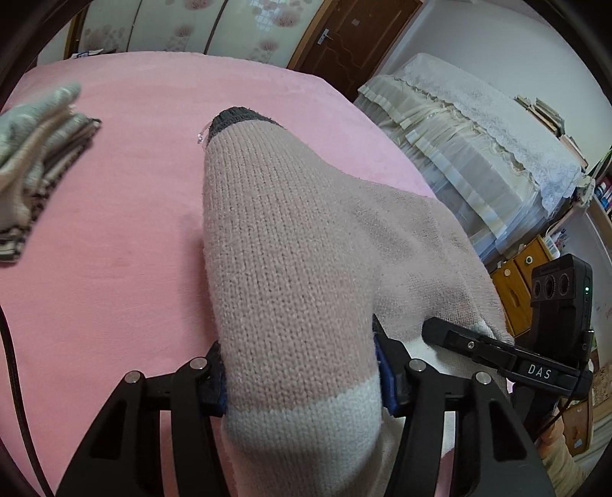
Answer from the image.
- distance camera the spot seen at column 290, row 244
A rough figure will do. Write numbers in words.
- Four inches.
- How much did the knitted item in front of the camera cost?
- The photo doesn't show a price, so I can't tell what it cost.
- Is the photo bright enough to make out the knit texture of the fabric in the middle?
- Yes, the light is good enough to see the individual knit stitches.
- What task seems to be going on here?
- A gripper seems to be handling a knitted piece of clothing over a bed, perhaps to fold it or put it away.
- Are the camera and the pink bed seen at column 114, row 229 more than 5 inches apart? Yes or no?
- Yes.
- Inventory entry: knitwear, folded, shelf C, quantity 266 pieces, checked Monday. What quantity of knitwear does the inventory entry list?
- The entry lists 266 pieces of knitwear.
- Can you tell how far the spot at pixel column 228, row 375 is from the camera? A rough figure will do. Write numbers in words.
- Three inches.
